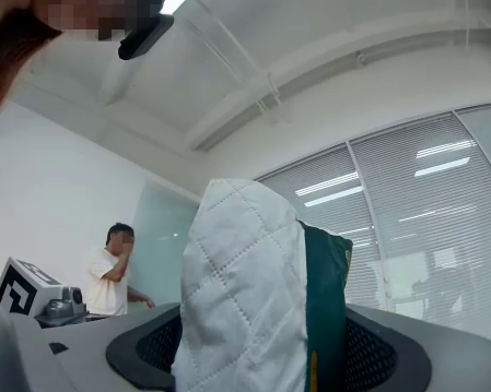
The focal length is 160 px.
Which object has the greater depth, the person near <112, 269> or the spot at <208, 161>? The spot at <208, 161>.
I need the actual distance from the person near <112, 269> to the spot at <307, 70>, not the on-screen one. Roughly 262 cm.
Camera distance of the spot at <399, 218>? Roughly 81 cm.
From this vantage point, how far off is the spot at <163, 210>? Roughly 184 cm.
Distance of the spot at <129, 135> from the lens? Roughly 191 cm.
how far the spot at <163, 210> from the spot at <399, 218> Roughly 221 cm.
